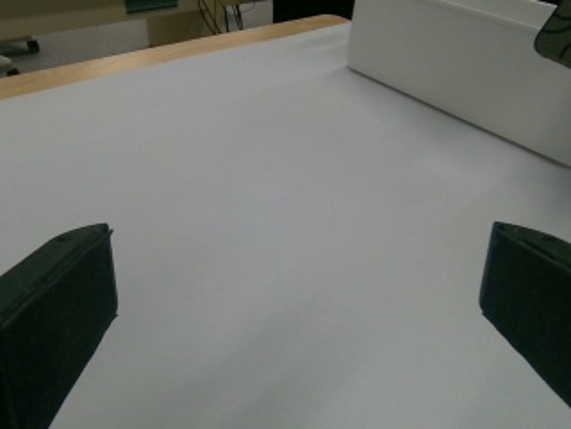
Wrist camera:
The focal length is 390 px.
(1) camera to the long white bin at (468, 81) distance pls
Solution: The long white bin at (468, 81) has a depth from the camera of 355 mm.
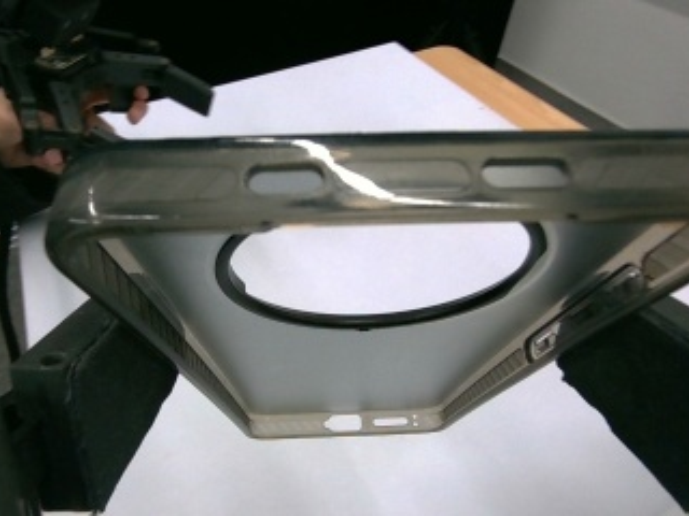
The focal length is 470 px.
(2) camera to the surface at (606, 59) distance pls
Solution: The surface at (606, 59) has a depth from the camera of 1461 mm.
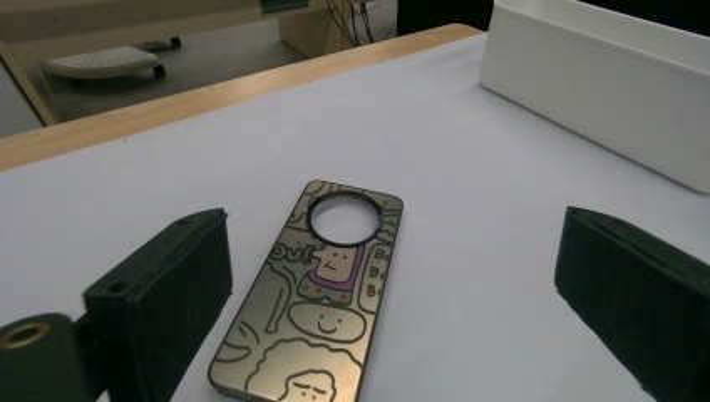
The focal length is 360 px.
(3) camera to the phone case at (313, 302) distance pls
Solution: The phone case at (313, 302) has a depth from the camera of 211 mm.
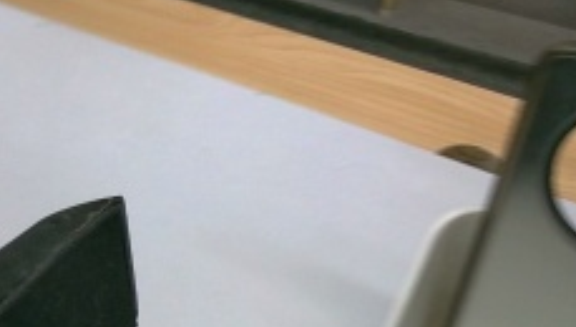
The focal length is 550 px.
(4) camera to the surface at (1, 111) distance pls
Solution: The surface at (1, 111) has a depth from the camera of 393 mm.
